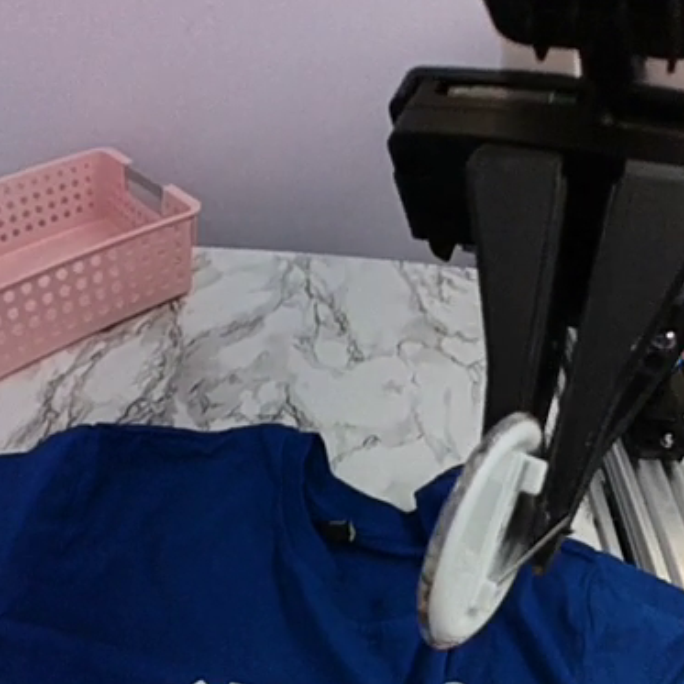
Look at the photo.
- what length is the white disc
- It's 4.2 centimetres long.
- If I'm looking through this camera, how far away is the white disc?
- The white disc sits about 9.8 centimetres away.
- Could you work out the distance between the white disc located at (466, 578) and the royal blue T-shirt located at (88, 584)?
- The distance is about 29.7 centimetres.
